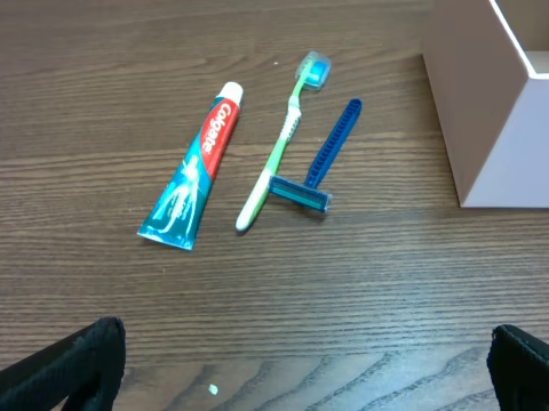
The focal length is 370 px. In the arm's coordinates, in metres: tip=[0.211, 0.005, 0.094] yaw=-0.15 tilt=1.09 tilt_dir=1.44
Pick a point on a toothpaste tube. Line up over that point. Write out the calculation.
Toothpaste tube: pixel (169, 226)
Going straight down, the gripper lands at: (312, 404)
Error right in the picture ≈ -0.091 m
Error up in the picture ≈ 0.098 m
Picture right, in the arm's axes = (cos(yaw), sin(yaw)) = (cos(-0.15), sin(-0.15)) = (0.989, -0.149)
Picture up, in the arm's axes = (-sin(yaw), cos(yaw)) = (0.149, 0.989)
Move = error right × picture right + error up × picture up = -0.091 × (0.989, -0.149) + 0.098 × (0.149, 0.989) = (-0.075, 0.110) m
Target = tip + move = (0.211, 0.005) + (-0.075, 0.110) = (0.136, 0.115) m
Length of the move = √((-0.075)² + 0.110²) = 0.133 m
Already lined up (within 0.02 m)? 0.133 ≥ 0.02, so no
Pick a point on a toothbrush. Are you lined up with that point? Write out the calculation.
Toothbrush: pixel (312, 72)
Going straight down, the gripper lands at: (312, 404)
Error right in the picture ≈ -0.002 m
Error up in the picture ≈ 0.260 m
Picture right, in the arm's axes = (cos(yaw), sin(yaw)) = (cos(-0.15), sin(-0.15)) = (0.989, -0.149)
Picture up, in the arm's axes = (-sin(yaw), cos(yaw)) = (0.149, 0.989)
Move = error right × picture right + error up × picture up = -0.002 × (0.989, -0.149) + 0.260 × (0.149, 0.989) = (0.037, 0.257) m
Target = tip + move = (0.211, 0.005) + (0.037, 0.257) = (0.248, 0.262) m
Length of the move = √(0.037² + 0.257²) = 0.260 m
Lined up (within 0.02 m)? 0.260 ≥ 0.02, so no
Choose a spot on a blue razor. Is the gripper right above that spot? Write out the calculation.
Blue razor: pixel (304, 194)
Going straight down, the gripper lands at: (312, 404)
Error right in the picture ≈ -0.006 m
Error up in the picture ≈ 0.119 m
Picture right, in the arm's axes = (cos(yaw), sin(yaw)) = (cos(-0.15), sin(-0.15)) = (0.989, -0.149)
Picture up, in the arm's axes = (-sin(yaw), cos(yaw)) = (0.149, 0.989)
Move = error right × picture right + error up × picture up = -0.006 × (0.989, -0.149) + 0.119 × (0.149, 0.989) = (0.012, 0.119) m
Target = tip + move = (0.211, 0.005) + (0.012, 0.119) = (0.223, 0.124) m
Length of the move = √(0.012² + 0.119²) = 0.120 m
Lined up (within 0.02 m)? 0.120 ≥ 0.02, so no
